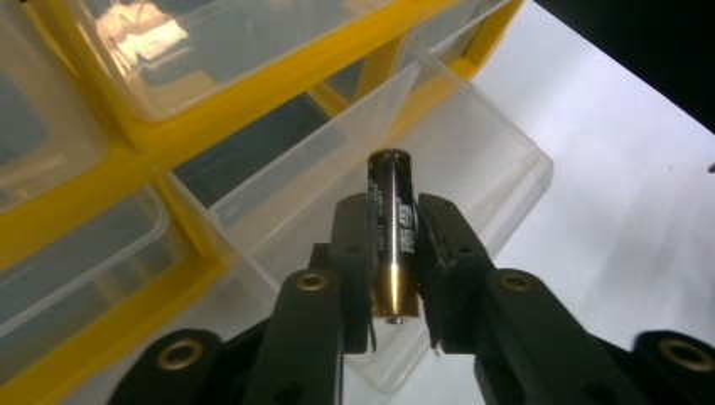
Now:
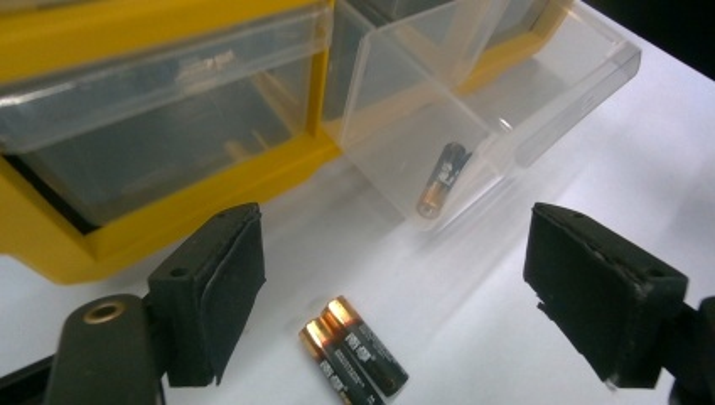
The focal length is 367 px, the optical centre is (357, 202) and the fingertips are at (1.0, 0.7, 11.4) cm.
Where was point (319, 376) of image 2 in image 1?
out of view
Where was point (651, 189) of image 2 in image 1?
[585, 234]
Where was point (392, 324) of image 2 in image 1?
out of view
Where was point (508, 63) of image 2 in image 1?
[438, 98]
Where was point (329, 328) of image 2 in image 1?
out of view
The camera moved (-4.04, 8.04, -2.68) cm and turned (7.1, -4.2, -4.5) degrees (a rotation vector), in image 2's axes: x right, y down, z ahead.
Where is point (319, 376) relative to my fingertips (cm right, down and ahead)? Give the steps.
In image 1: out of view, so can't triangulate
Depth ≈ 17.0 cm
Right of the camera = (x - centre x) · depth / focal length = (319 - 357) · 17.0 / 367 = -1.8 cm
Down from the camera = (y - centre y) · depth / focal length = (376 - 202) · 17.0 / 367 = 8.1 cm
From the fingertips = (right, down, depth) - fingertips = (-1.8, 8.1, 17.0) - (1.0, 0.7, 11.4) = (-2.8, 7.4, 5.6) cm
Would the fingertips close on that exact spot? no
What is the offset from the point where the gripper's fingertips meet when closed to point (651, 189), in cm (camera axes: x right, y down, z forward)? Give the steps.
In image 1: (585, 234)
Lens distortion: small
With the camera's turn undone = (585, 234) rotated by (-7.1, 4.2, 4.5) degrees = (625, 304)
Shift in y = 304 - 189 = 115 px
Pixels from centre = 304 - 202 = 102 px
Depth = (focal length · move down - pixels from centre · move ahead) / shift = (367 · 8.04 - 102 · (-2.68)) / 115 = (2950.68 - (-273.36)) / 115 = 3224.04 / 115 = 28.0 cm
Right of the camera ≈ 22.7 cm
Down from the camera ≈ -1.0 cm
From the fingertips = (right, down, depth) - fingertips = (22.7, -1.0, 28.0) - (1.0, 0.7, 11.4) = (21.7, -1.7, 16.6) cm
Would the fingertips close on that exact spot? no
